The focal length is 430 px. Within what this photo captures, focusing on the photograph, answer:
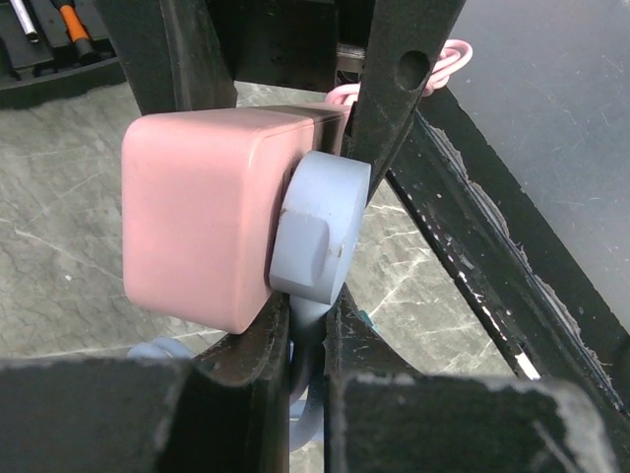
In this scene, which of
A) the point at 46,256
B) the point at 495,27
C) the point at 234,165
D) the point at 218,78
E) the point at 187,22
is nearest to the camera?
the point at 234,165

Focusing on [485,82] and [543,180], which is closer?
[543,180]

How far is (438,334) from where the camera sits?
33.6 cm

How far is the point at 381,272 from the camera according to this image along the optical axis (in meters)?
0.342

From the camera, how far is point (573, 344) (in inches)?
14.18

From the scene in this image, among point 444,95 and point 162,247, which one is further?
point 444,95

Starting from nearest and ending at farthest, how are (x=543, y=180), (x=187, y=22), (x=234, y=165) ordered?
(x=234, y=165)
(x=187, y=22)
(x=543, y=180)

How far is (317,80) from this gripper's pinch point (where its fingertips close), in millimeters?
77

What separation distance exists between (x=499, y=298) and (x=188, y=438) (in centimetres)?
36.2

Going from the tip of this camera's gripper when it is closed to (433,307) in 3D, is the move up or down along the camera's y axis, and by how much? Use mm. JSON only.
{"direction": "down", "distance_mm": 40}

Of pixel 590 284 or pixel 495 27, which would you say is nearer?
pixel 590 284

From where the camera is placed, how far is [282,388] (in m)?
0.093

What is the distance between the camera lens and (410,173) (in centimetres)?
38.2

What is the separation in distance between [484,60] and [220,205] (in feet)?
1.533

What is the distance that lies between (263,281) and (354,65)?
9.7 centimetres

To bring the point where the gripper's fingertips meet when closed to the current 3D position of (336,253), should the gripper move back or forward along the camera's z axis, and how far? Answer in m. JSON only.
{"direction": "back", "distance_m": 0.059}

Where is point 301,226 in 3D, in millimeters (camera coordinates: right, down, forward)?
(-3, -2, 91)

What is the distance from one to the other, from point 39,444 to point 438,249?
356 millimetres

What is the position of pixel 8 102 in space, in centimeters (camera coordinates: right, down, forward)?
(-21.6, -9.4, 30.8)

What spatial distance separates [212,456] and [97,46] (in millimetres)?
358

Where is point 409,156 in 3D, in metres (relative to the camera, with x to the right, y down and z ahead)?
(0.087, -0.074, 0.388)

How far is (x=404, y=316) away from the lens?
0.334 m

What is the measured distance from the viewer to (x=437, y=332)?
33.7 cm

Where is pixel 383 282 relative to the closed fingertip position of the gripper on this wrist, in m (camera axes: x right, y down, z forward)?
(0.054, 0.018, 0.191)

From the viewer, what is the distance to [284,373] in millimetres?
98

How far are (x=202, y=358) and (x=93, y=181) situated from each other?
27.4 centimetres

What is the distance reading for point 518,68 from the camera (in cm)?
46.5
